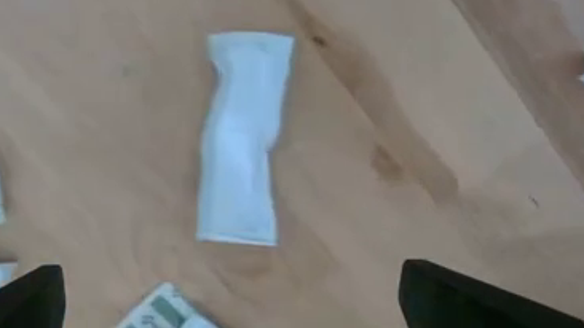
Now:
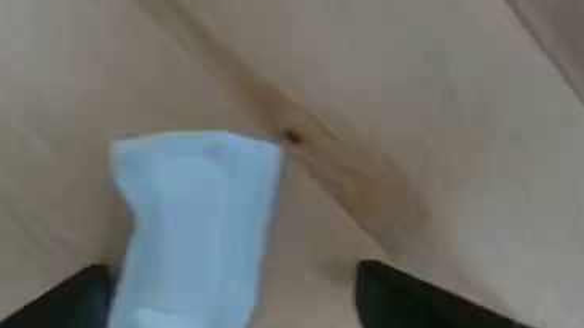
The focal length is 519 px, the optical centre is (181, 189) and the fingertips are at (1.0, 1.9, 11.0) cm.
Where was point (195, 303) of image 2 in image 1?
[248, 126]
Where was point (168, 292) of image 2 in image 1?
[234, 119]
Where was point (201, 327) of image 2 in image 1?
[251, 140]
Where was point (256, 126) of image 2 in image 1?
[302, 34]
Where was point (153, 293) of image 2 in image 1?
[227, 120]
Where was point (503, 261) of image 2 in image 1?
[431, 123]
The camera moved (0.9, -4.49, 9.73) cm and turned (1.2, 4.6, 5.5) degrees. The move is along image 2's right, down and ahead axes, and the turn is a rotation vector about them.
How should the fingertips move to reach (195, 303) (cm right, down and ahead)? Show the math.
In image 1: (248, 126)
Lens distortion: small
With the camera's turn undone = (248, 126) rotated by (-1.2, -4.6, -5.5) degrees = (200, 133)
Disparity in y = 133 - 303 = -170 px
Pixels from centre = 133 - 189 = -56 px
Depth = (focal length * move down - pixels from centre * move ahead) / disparity = (519 * (-4.49) - (-56) * 9.73) / (-170) = (-2330.31 - (-544.88)) / (-170) = -1785.43 / (-170) = 10.5 cm
Right of the camera = (x - centre x) * depth / focal length = (195 - 181) * 10.5 / 519 = 0.3 cm
Down from the camera = (y - centre y) * depth / focal length = (303 - 189) * 10.5 / 519 = 2.3 cm
From the fingertips = (right, down, depth) - fingertips = (0.3, 2.3, 10.5) - (1.0, 1.9, 11.0) = (-0.7, 0.4, -0.5) cm
Between the fingers? yes
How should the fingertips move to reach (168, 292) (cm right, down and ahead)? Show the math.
In image 1: (234, 119)
Lens distortion: small
With the camera's turn undone = (234, 119) rotated by (-1.2, -4.6, -5.5) degrees = (186, 128)
Disparity in y = 128 - 292 = -164 px
Pixels from centre = 128 - 189 = -61 px
Depth = (focal length * move down - pixels from centre * move ahead) / disparity = (519 * (-4.49) - (-61) * 9.73) / (-164) = (-2330.31 - (-593.53)) / (-164) = -1736.78 / (-164) = 10.6 cm
Right of the camera = (x - centre x) * depth / focal length = (168 - 181) * 10.6 / 519 = -0.3 cm
Down from the camera = (y - centre y) * depth / focal length = (292 - 189) * 10.6 / 519 = 2.1 cm
From the fingertips = (right, down, depth) - fingertips = (-0.3, 2.1, 10.6) - (1.0, 1.9, 11.0) = (-1.3, 0.2, -0.4) cm
Between the fingers? yes
